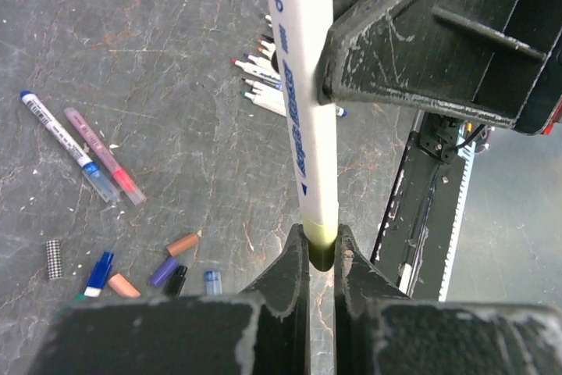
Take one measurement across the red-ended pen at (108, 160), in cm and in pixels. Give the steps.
True span ≈ 12.0 cm
Edges: (68, 108), (141, 202)
Span in pixels = sqrt((141 - 68)^2 + (202 - 108)^2) = 119 px
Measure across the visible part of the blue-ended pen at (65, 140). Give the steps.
True span ≈ 13.7 cm
Edges: (24, 91), (116, 201)
Span in pixels = sqrt((116 - 24)^2 + (201 - 91)^2) = 143 px
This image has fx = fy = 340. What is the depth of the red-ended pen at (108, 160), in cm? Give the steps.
Distance from the camera = focal length * true span / span in pixels = 340 * 12.0 / 119 = 34.3 cm
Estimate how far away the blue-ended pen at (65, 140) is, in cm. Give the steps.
Distance from the camera = focal length * true span / span in pixels = 340 * 13.7 / 143 = 32.6 cm
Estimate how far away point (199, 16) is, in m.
0.441
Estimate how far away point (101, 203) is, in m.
0.338
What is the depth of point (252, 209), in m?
0.401
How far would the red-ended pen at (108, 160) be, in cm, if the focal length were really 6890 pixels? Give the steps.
Distance from the camera = focal length * true span / span in pixels = 6890 * 12.0 / 119 = 694.8 cm
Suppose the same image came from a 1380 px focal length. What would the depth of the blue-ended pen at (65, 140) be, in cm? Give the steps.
Distance from the camera = focal length * true span / span in pixels = 1380 * 13.7 / 143 = 132.2 cm
